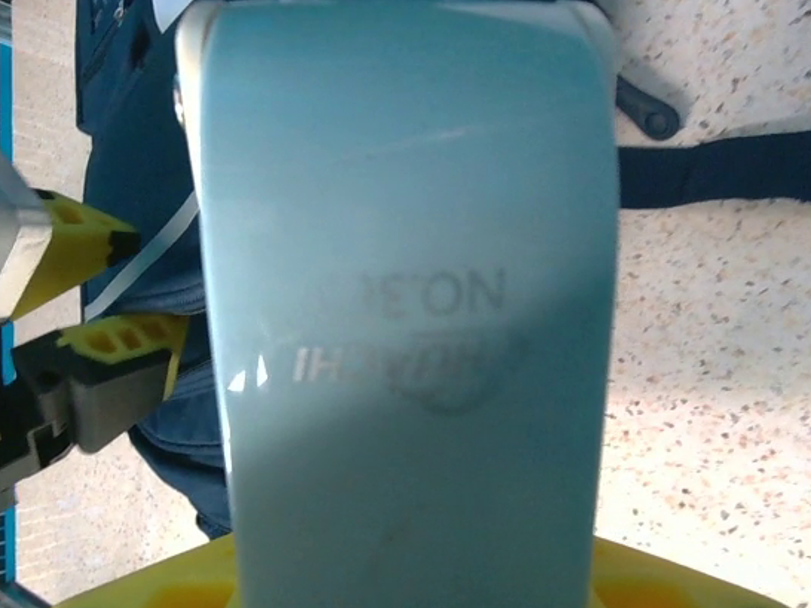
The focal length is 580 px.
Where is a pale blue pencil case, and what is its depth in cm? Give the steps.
Pixel: (403, 312)
Opposite edges: (211, 340), (611, 340)
Apparent size = 611 - 211 = 400 px
Real size: about 3.6 cm
Depth = focal length * real size / apparent size = 580 * 3.6 / 400 = 5.2 cm
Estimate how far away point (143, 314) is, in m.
0.23
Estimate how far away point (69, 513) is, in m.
0.58
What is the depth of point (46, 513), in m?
0.62
